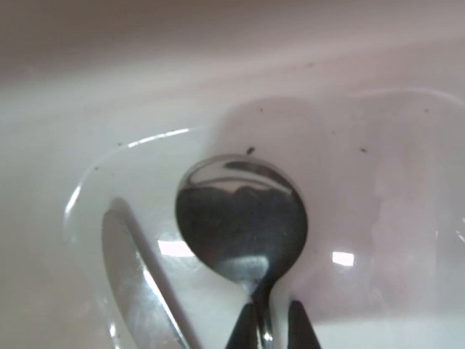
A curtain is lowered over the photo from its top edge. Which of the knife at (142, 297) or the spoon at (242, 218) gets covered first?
the spoon
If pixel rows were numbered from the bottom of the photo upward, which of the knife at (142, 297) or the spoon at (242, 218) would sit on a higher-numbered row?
the spoon
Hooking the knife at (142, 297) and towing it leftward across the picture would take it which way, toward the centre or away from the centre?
away from the centre
